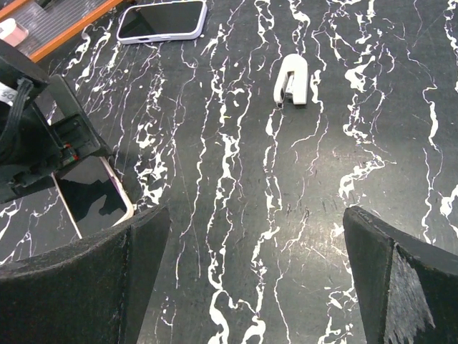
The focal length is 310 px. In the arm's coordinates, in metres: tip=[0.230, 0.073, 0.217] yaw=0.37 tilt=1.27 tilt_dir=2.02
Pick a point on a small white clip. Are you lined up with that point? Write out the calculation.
Small white clip: pixel (290, 85)
Going straight down, the gripper lands at: (306, 260)
Offset right in the image ≈ -0.006 m
Offset up in the image ≈ 0.214 m
Image right, in the arm's axes = (cos(yaw), sin(yaw)) = (cos(0.37), sin(0.37)) = (0.932, 0.362)
Image up, in the arm's axes = (-sin(yaw), cos(yaw)) = (-0.362, 0.932)
Move = offset right × image right + offset up × image up = -0.006 × (0.932, 0.362) + 0.214 × (-0.362, 0.932) = (-0.083, 0.197) m
New position = tip + move = (0.230, 0.073) + (-0.083, 0.197) = (0.147, 0.270) m
Length of the move = √((-0.083)² + 0.197²) = 0.214 m
Lined up (within 0.02 m)? 0.214 ≥ 0.02, so no
